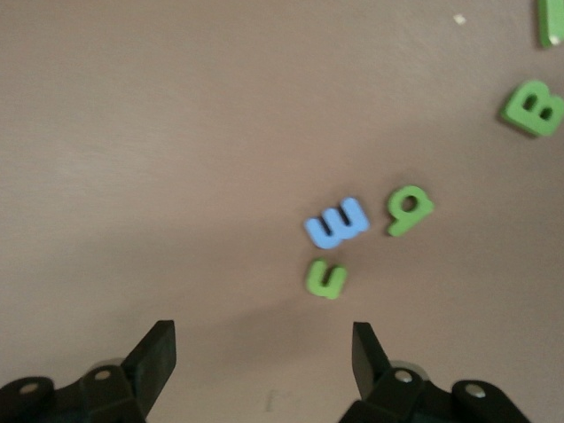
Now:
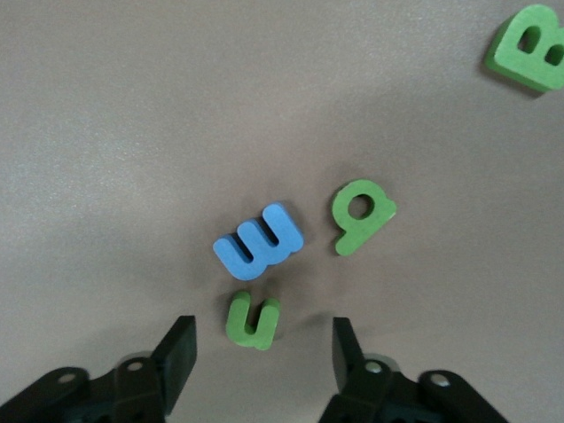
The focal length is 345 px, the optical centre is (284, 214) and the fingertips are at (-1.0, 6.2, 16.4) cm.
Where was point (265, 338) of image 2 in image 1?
[334, 291]
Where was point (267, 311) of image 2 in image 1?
[337, 271]
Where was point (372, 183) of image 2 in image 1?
[418, 188]
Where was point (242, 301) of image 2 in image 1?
[320, 263]
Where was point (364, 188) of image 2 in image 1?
[412, 191]
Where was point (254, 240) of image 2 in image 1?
[334, 221]
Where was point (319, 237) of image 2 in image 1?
[379, 222]
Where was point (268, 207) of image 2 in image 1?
[345, 199]
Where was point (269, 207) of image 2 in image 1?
[345, 199]
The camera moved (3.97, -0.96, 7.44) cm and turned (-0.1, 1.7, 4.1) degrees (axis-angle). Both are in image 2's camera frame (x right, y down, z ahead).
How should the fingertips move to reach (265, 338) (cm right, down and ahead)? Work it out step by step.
Same point in image 1: (334, 291)
Lens distortion: small
Without the rotation = (334, 291) rotated by (0.1, -1.7, -4.1) degrees = (329, 287)
Disparity in x = 329 - 265 = 64 px
Pixels from centre = 329 - 284 = 45 px
Depth = (focal length * move right - pixels from centre * move ahead) / disparity = (345 * 3.97 - 45 * 7.44) / 64 = (1369.65 - 334.8) / 64 = 1034.85 / 64 = 16.2 cm
Right of the camera = (x - centre x) * depth / focal length = (265 - 284) * 16.2 / 345 = -0.9 cm
Down from the camera = (y - centre y) * depth / focal length = (338 - 214) * 16.2 / 345 = 5.8 cm
Offset = (right, down, depth) - fingertips = (-0.9, 5.8, 16.2) - (-1.0, 6.2, 16.4) = (0.1, -0.4, -0.2) cm
Is that point where the fingertips would close? yes
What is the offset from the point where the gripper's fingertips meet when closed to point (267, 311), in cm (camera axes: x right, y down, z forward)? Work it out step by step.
Same point in image 1: (337, 271)
Lens distortion: small
Without the rotation = (337, 271) rotated by (0.1, -1.7, -4.1) degrees = (330, 267)
Disparity in x = 330 - 267 = 63 px
Pixels from centre = 330 - 284 = 46 px
Depth = (focal length * move right - pixels from centre * move ahead) / disparity = (345 * 3.97 - 46 * 7.44) / 63 = (1369.65 - 342.24) / 63 = 1027.41 / 63 = 16.3 cm
Right of the camera = (x - centre x) * depth / focal length = (267 - 284) * 16.3 / 345 = -0.8 cm
Down from the camera = (y - centre y) * depth / focal length = (311 - 214) * 16.3 / 345 = 4.6 cm
Offset = (right, down, depth) - fingertips = (-0.8, 4.6, 16.3) - (-1.0, 6.2, 16.4) = (0.2, -1.6, -0.1) cm
Is that point where the fingertips would close? maybe
